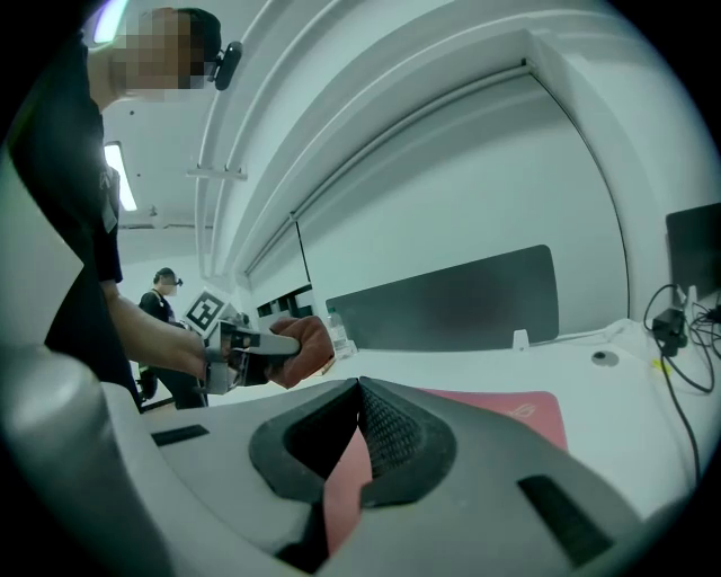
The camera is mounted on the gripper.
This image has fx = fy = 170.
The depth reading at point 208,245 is 190.1cm.
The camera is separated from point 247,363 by 23.0cm.
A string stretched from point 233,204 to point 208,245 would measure 99.7cm.
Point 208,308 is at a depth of 20.9cm.
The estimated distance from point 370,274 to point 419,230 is 35.9cm.
